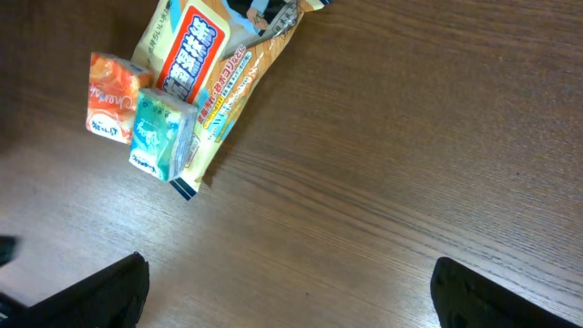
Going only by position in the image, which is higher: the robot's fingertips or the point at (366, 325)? the robot's fingertips
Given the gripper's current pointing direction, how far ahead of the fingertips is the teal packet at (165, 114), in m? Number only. 0.172
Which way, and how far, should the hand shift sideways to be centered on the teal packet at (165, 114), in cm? left by 10.6
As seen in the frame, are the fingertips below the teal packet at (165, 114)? yes
